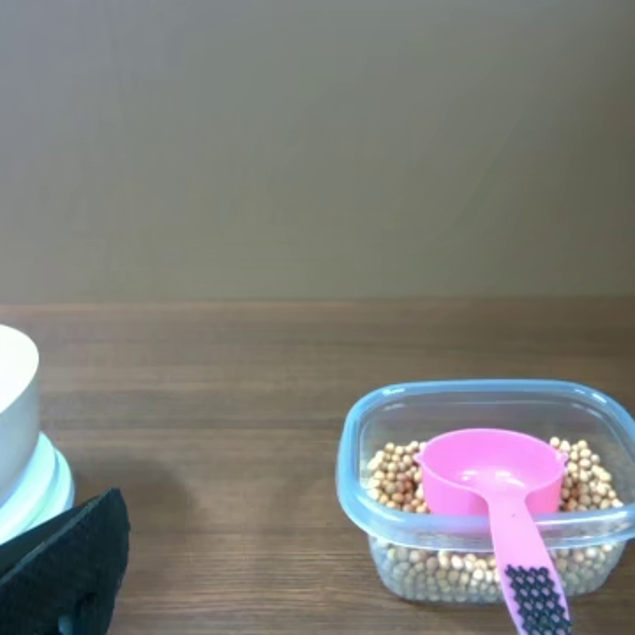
Which side should I shove the pink scoop at (491, 468) from, right or left, so it slides out of the frame across the closer side edge?
Left.
Suppose a toy car drives from the white scale at (41, 500) straight to the photo's left side. Does it have to cross the middle of the photo?
No.
If the left and right halves of the photo were swapped, would the pink scoop at (491, 468) end up in the right half?
No.
